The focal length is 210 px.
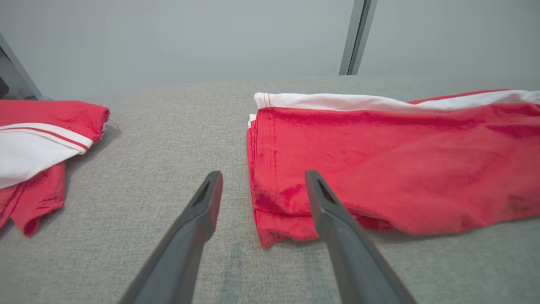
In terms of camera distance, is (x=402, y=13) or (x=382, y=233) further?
(x=402, y=13)

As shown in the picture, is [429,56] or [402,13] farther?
[429,56]

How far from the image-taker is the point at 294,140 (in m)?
0.207

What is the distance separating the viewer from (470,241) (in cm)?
14.1

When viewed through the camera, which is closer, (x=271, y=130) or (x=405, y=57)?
(x=271, y=130)

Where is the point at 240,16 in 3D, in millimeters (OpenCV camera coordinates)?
(-77, -359, 560)

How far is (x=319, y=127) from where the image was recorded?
22.0 cm

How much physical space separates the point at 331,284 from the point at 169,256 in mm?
104

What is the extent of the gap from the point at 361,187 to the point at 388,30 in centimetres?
67.2

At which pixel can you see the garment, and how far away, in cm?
(379, 161), 17.3 cm

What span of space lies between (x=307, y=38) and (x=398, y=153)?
1.775 feet

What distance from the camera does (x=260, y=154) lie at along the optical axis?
188mm

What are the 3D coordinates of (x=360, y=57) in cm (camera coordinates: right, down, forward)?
(28.9, -30.0, 66.8)

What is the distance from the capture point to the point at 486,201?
0.479 feet

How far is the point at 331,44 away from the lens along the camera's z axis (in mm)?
627

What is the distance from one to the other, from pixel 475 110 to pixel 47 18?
900 mm

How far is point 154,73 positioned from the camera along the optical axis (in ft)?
2.065

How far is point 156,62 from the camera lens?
0.610m
